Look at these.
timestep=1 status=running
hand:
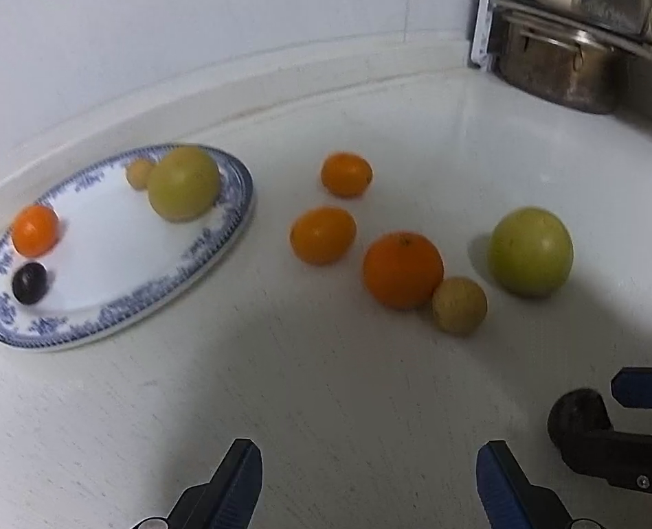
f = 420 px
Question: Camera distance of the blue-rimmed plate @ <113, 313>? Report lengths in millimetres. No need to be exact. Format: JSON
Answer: {"answer_mm": 206}

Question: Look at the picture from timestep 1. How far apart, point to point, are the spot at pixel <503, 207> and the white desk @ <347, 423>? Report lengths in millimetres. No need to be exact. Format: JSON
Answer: {"answer_mm": 202}

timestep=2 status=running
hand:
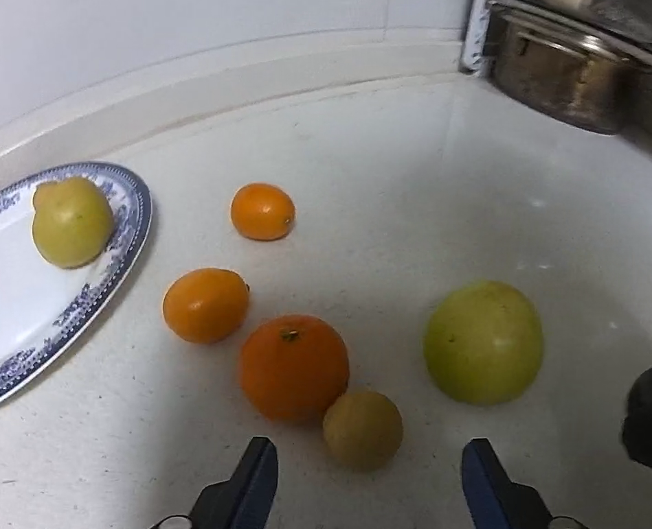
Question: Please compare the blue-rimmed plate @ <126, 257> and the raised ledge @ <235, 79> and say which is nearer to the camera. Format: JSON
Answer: {"answer": "blue-rimmed plate"}

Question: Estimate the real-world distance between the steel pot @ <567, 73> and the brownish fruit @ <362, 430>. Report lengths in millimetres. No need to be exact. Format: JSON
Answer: {"answer_mm": 453}

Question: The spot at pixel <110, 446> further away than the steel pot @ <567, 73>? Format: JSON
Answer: {"answer": false}

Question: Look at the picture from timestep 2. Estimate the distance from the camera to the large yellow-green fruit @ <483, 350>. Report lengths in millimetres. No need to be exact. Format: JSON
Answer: {"answer_mm": 137}

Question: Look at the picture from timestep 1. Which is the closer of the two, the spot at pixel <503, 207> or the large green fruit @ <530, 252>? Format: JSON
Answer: {"answer": "large green fruit @ <530, 252>"}

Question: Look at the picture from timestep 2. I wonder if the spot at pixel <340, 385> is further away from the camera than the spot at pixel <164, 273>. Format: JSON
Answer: {"answer": false}

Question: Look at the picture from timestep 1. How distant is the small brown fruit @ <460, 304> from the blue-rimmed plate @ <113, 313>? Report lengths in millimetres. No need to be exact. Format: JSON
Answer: {"answer_mm": 177}

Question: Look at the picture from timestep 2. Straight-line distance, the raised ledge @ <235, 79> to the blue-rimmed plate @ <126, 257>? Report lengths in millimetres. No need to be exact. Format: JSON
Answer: {"answer_mm": 236}

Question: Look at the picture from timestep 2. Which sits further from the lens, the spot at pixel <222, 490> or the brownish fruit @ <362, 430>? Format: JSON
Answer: {"answer": "brownish fruit @ <362, 430>"}

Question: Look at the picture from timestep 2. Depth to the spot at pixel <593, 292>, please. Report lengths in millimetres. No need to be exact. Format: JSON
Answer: {"answer_mm": 211}

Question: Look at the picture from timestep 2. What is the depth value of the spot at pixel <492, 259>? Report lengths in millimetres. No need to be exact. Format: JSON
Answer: {"answer_mm": 227}

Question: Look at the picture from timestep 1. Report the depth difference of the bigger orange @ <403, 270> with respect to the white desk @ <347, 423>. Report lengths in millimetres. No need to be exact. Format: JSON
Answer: {"answer_mm": 30}

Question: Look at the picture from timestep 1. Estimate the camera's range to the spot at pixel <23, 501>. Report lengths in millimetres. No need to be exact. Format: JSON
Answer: {"answer_mm": 138}

